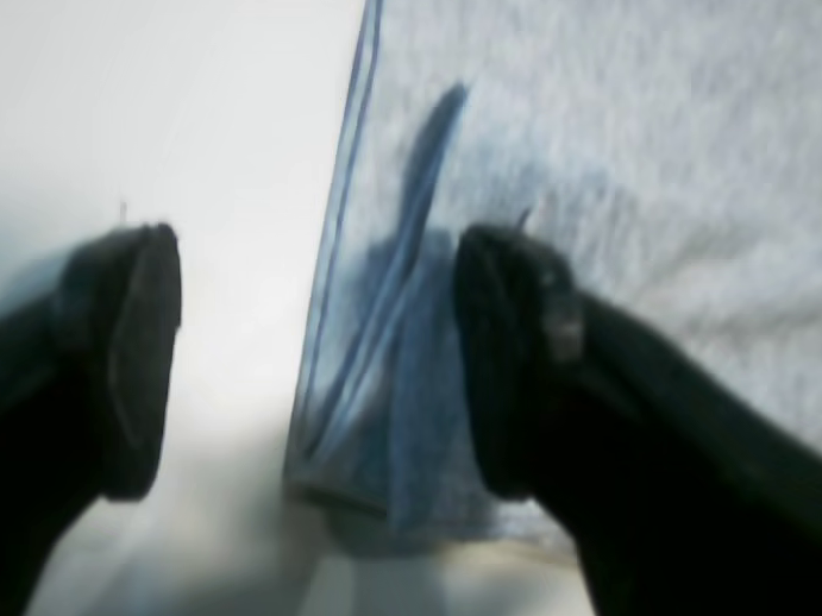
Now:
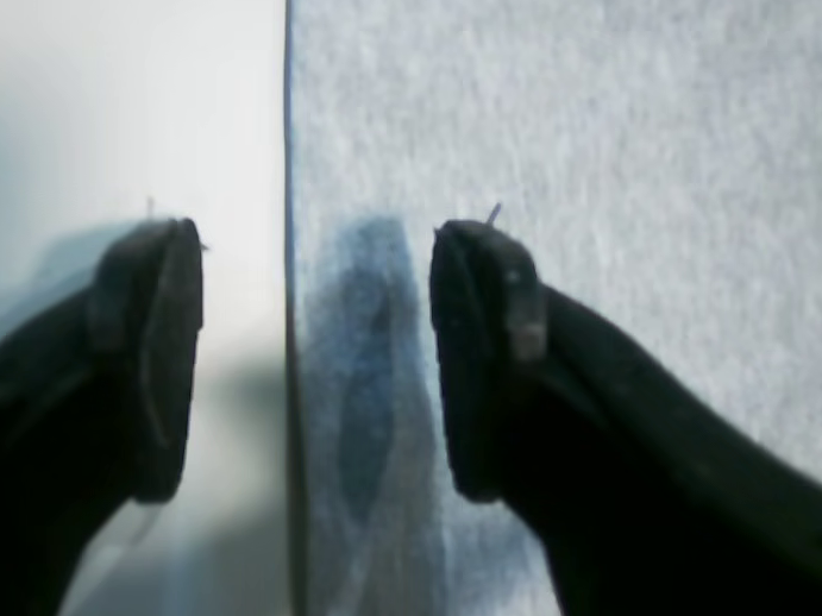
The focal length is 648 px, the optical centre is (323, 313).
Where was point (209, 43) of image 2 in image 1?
out of view
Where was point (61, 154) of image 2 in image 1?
out of view
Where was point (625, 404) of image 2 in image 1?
on the gripper
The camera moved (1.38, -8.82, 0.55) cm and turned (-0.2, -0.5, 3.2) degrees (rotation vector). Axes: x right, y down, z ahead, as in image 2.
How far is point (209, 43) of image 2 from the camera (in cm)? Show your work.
Match in image 1: out of view, so can't triangulate
Depth ≈ 12.2 cm
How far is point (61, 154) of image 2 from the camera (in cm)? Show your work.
Match in image 1: out of view, so can't triangulate
Depth ≈ 11.4 cm
